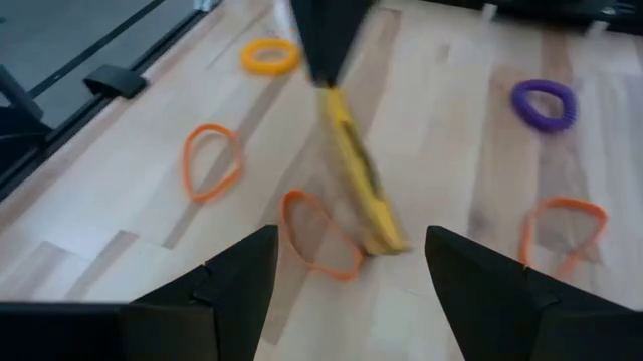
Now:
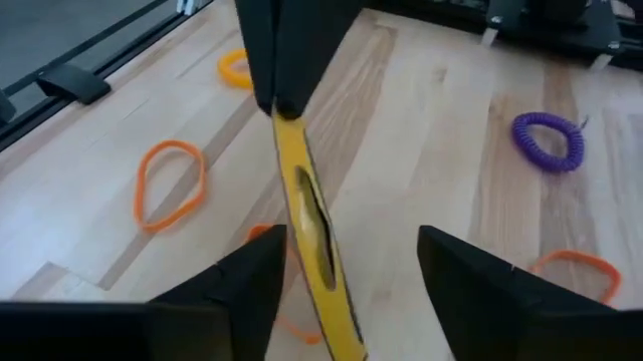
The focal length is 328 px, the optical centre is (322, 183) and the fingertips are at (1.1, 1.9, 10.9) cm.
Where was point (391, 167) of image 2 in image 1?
[402, 138]
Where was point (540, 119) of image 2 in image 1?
[537, 86]
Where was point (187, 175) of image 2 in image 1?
[224, 154]
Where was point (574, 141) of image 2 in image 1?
[568, 104]
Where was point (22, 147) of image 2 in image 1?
[81, 140]
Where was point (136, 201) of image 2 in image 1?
[184, 176]
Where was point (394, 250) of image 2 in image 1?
[408, 207]
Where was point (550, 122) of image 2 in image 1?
[546, 88]
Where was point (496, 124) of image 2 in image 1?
[497, 93]
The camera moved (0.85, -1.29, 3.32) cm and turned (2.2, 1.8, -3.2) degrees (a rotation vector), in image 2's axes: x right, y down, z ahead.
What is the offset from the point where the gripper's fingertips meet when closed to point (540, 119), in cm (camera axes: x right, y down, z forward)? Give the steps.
Match in image 1: (537, 86)
Lens distortion: small
Corrected for the turn = (537, 86) rotated by (-2.2, -1.8, 3.2) degrees = (525, 113)
Shift in x = 525 - 540 = -15 px
Pixels from centre = 525 - 322 = 203 px
Depth = (focal length * move right - pixels from centre * move ahead) / shift = (328 * 0.85 - 203 * 3.32) / (-15) = (278.8 - 673.96) / (-15) = -395.16 / (-15) = 26.3 cm
Right of the camera = (x - centre x) * depth / focal length = (540 - 322) * 26.3 / 328 = 17.5 cm
Down from the camera = (y - centre y) * depth / focal length = (119 - 183) * 26.3 / 328 = -5.1 cm
Offset = (right, down, depth) - fingertips = (17.5, -5.1, 26.3) - (1.1, 1.9, 10.9) = (16.4, -7.0, 15.4) cm
Between the fingers? no
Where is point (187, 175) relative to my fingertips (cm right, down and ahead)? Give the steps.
Match in image 1: (224, 154)
Lens distortion: small
Corrected for the turn = (224, 154) rotated by (-2.2, -1.8, 3.2) degrees = (214, 161)
Shift in x = 214 - 187 = 27 px
Pixels from centre = 214 - 322 = -108 px
Depth = (focal length * move right - pixels from centre * move ahead) / shift = (328 * 0.85 - (-108) * 3.32) / 27 = (278.8 - (-358.56)) / 27 = 637.36 / 27 = 23.6 cm
Right of the camera = (x - centre x) * depth / focal length = (187 - 322) * 23.6 / 328 = -9.7 cm
Down from the camera = (y - centre y) * depth / focal length = (175 - 183) * 23.6 / 328 = -0.6 cm
Offset = (right, down, depth) - fingertips = (-9.7, -0.6, 23.6) - (1.1, 1.9, 10.9) = (-10.8, -2.5, 12.7) cm
Between the fingers? no
